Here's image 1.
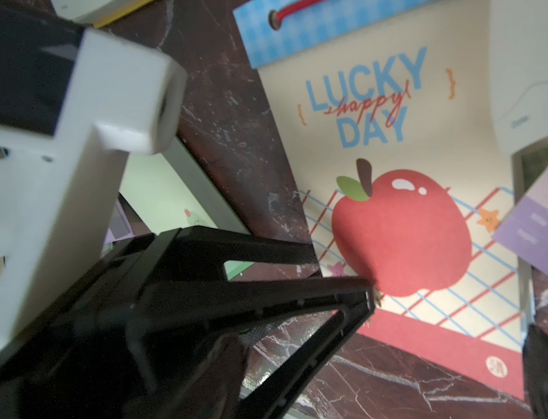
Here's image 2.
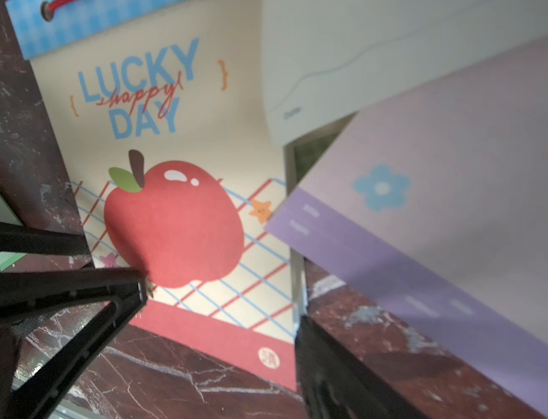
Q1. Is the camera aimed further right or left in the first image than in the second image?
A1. left

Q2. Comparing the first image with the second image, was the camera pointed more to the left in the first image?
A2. yes

